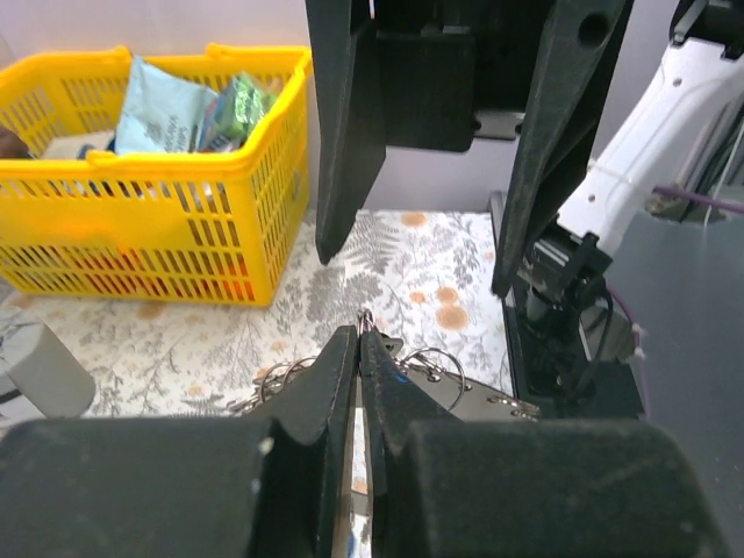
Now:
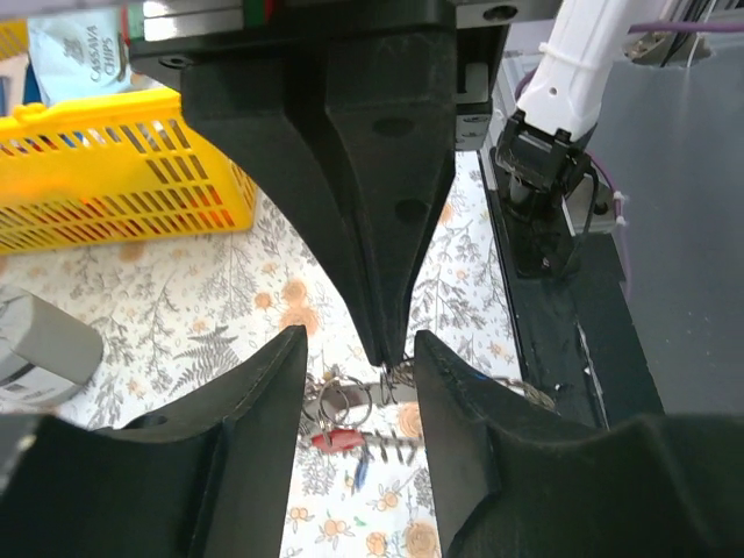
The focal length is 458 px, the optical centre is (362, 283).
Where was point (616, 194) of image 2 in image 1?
[635, 327]
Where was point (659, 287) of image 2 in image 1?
[681, 426]
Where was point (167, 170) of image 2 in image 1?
[205, 232]
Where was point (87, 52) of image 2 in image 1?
[164, 135]
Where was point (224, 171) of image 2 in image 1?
[256, 244]
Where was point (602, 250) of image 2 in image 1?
[620, 379]
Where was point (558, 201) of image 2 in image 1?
[575, 324]
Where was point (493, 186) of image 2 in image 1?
[511, 303]
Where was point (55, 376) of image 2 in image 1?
[36, 410]
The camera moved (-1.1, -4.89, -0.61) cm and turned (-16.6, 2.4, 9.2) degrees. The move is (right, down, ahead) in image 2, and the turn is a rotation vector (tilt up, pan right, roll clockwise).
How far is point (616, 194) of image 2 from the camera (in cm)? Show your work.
Same point in image 1: (635, 327)
Lens distortion: small
With the camera's turn undone = (635, 327) rotated by (16.6, -2.4, -9.2) degrees = (610, 151)
Shift in y = 151 - 194 = -43 px
Pixels from centre = 151 - 283 = -132 px
Depth = (focal length · move down - pixels from centre · move ahead) / shift = (458 · (-4.89) - (-132) · (-0.61)) / (-43) = (-2239.62 - 80.52) / (-43) = -2320.14 / (-43) = 54.0 cm
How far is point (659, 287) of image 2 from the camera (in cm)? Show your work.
Same point in image 1: (681, 426)
Lens distortion: small
With the camera's turn undone = (681, 426) rotated by (16.6, -2.4, -9.2) degrees = (652, 240)
Shift in y = 240 - 287 = -47 px
Pixels from centre = 240 - 283 = -43 px
Depth = (focal length · move down - pixels from centre · move ahead) / shift = (458 · (-4.89) - (-43) · (-0.61)) / (-47) = (-2239.62 - 26.23) / (-47) = -2265.85 / (-47) = 48.2 cm
